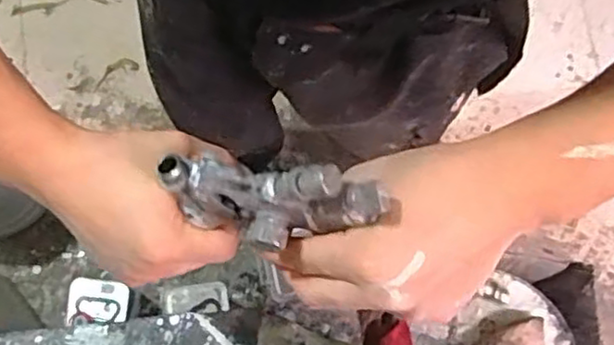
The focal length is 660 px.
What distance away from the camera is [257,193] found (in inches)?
13.52

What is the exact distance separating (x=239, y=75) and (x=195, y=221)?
374 millimetres

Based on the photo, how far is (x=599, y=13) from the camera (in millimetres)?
1472

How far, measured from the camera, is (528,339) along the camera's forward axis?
0.984 metres

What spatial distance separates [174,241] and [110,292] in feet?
2.671

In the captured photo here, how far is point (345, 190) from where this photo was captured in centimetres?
32.9

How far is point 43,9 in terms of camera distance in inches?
52.95

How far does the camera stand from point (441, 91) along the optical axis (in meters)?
0.665

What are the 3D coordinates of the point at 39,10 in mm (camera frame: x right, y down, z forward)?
(-564, -340, 1339)

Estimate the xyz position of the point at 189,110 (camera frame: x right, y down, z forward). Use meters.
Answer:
(-0.154, -0.079, 0.843)

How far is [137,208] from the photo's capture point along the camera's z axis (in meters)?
0.355

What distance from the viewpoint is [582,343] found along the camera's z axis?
3.257 feet

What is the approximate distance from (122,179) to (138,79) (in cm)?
105.1

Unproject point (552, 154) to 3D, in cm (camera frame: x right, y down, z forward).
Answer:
(11.2, -0.7, 33.8)

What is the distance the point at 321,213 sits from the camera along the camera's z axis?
1.113 feet
